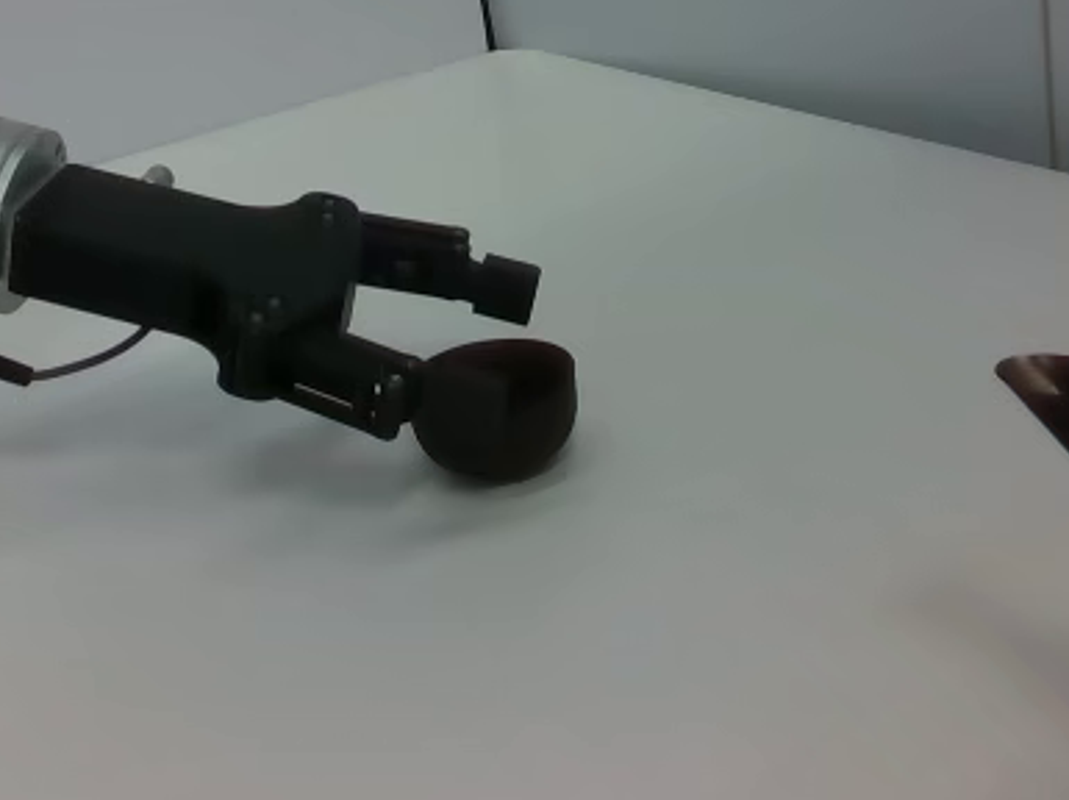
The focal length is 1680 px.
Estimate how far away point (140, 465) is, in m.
0.54
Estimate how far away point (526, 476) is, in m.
0.49
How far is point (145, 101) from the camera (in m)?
0.90
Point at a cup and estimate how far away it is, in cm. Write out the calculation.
Pixel: (495, 409)
Opposite edges: (415, 412), (576, 412)
Apparent size = 576 - 415 = 161 px
Physical size ≈ 4.8 cm
Distance from the camera = focal length * physical size / apparent size = 1680 * 4.8 / 161 = 50.1 cm
